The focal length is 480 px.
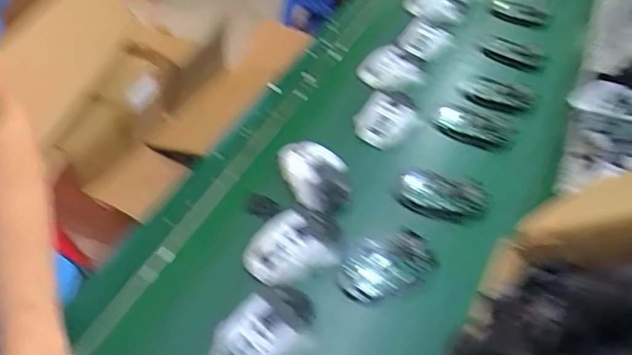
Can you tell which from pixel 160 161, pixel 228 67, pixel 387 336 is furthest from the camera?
pixel 228 67

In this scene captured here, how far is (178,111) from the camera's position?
1574 mm

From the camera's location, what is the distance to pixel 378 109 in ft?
2.26

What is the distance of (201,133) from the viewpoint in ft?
5.31

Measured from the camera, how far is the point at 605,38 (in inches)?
35.67

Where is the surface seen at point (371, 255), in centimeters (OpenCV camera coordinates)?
(6.4, 9.1, 56.0)

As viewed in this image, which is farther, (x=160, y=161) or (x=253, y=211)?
(x=160, y=161)

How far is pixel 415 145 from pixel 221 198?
278mm

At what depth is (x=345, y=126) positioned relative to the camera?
0.70m

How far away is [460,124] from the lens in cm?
71.7

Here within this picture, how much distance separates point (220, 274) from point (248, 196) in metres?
0.12

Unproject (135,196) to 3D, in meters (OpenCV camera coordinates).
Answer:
(-0.354, 0.038, 0.952)

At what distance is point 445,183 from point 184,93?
1.14m

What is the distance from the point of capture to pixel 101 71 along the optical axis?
1258mm

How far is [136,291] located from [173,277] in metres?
0.12

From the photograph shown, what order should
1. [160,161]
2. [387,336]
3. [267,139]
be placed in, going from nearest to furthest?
1. [387,336]
2. [267,139]
3. [160,161]

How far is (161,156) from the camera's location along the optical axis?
3.442ft

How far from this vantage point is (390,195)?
64.1 cm

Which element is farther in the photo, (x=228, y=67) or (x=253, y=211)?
(x=228, y=67)

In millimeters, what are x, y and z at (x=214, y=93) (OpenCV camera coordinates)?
(-334, -278, 1604)

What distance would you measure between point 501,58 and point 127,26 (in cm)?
97.9

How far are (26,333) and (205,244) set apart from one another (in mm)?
293

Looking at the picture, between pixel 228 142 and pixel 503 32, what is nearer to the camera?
pixel 228 142
